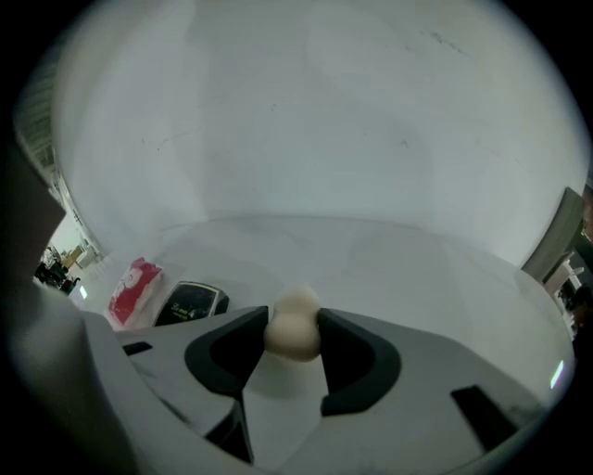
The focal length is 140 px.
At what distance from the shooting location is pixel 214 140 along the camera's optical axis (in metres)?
0.170

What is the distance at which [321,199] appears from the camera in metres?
0.209

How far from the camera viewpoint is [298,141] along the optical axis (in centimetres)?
16.1

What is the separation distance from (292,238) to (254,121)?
0.558 feet

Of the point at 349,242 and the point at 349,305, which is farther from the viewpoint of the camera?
the point at 349,242

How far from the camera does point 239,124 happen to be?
15.4 cm

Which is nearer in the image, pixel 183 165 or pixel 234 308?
pixel 234 308

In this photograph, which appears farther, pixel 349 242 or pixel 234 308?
pixel 349 242

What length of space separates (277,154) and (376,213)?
176 mm

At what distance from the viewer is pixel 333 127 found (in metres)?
0.143

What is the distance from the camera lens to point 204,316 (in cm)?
9.4

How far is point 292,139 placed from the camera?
16.1 centimetres

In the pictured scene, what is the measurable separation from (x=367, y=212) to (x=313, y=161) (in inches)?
4.51

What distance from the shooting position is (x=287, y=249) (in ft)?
0.578

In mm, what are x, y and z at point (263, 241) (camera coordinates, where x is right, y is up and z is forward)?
(-45, -8, 191)

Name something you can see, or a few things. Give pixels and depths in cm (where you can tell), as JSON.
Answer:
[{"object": "packet", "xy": [133, 293]}, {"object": "egg-shaped sponge", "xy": [296, 307]}, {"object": "compact", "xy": [192, 301], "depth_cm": 10.4}]

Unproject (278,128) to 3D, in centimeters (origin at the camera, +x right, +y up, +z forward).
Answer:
(-2.2, 14.1, 15.4)

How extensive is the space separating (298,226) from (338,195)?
0.078 m
